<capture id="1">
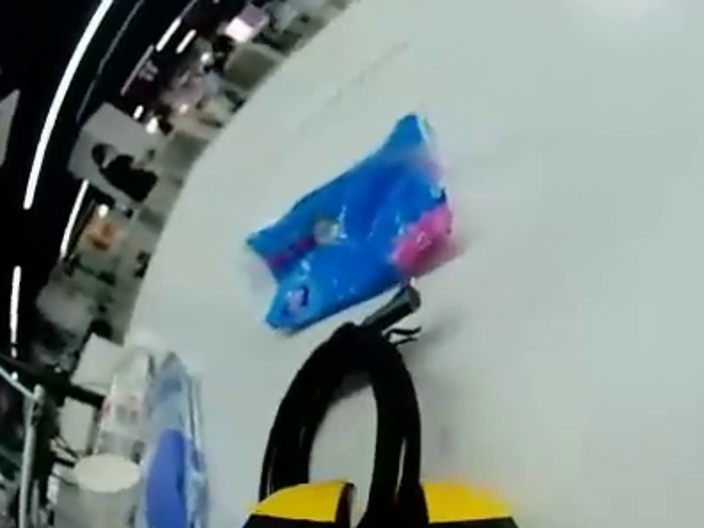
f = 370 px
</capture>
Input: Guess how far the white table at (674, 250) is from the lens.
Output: around 0.09 m
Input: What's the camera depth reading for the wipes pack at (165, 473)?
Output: around 0.23 m
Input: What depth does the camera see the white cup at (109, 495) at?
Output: around 0.22 m
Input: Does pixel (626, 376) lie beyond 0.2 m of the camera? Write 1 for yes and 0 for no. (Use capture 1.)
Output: 0
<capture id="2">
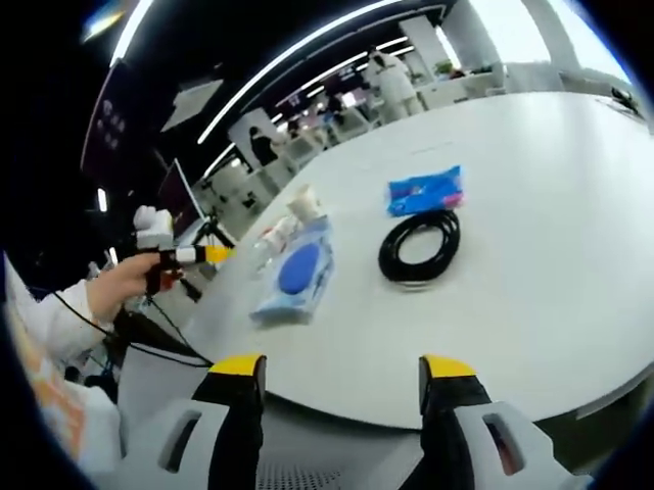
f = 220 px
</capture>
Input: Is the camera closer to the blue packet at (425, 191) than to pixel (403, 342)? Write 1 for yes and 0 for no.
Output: 0
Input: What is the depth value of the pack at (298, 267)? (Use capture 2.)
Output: around 0.35 m
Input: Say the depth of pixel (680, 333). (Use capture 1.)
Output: around 0.07 m
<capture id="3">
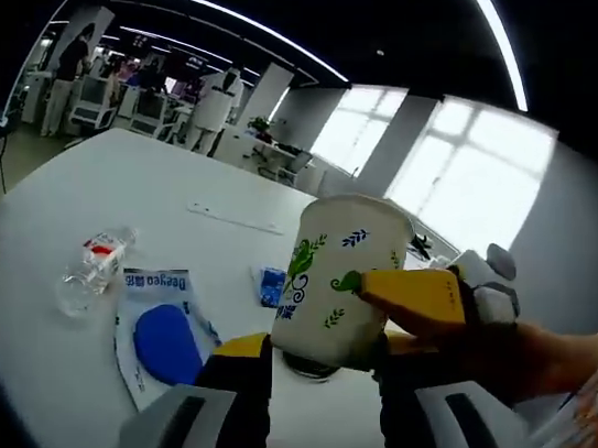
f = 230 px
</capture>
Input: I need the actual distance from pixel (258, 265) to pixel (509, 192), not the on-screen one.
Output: around 2.49 m
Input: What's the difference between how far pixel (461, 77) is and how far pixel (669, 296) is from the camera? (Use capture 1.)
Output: around 0.14 m
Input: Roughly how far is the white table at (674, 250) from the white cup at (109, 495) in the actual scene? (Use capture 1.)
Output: around 0.39 m
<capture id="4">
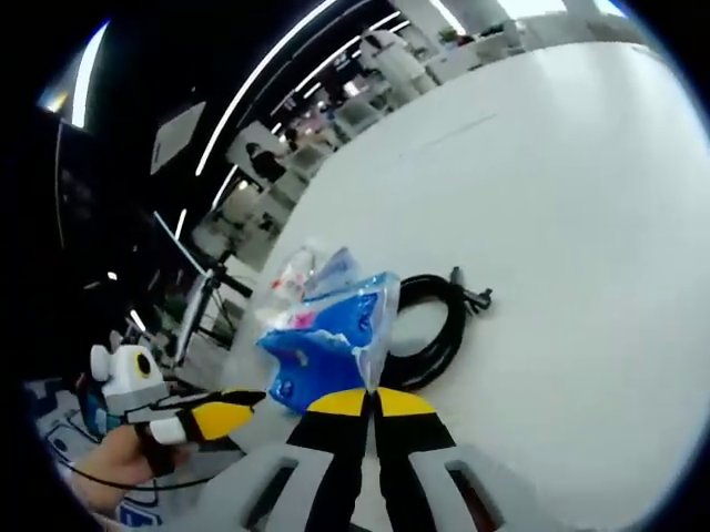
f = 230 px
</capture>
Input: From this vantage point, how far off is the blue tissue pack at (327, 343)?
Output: around 0.13 m
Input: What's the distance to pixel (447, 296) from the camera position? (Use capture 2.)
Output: around 0.19 m
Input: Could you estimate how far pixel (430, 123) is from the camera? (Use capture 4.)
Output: around 0.47 m
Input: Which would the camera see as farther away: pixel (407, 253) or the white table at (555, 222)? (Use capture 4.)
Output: pixel (407, 253)
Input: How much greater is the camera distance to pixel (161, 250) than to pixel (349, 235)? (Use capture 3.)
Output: around 0.24 m
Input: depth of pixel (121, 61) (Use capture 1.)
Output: around 3.73 m
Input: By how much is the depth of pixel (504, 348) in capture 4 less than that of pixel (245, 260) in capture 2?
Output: 0.41 m
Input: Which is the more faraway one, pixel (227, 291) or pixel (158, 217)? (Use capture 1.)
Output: pixel (158, 217)
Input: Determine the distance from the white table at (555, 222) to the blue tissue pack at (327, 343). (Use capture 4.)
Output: around 0.21 m
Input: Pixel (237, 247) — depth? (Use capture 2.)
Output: around 0.69 m
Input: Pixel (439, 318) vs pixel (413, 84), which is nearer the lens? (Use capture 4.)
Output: pixel (439, 318)
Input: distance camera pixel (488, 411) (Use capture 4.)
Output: around 0.12 m
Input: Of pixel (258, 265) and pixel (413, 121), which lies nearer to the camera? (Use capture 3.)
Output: pixel (258, 265)
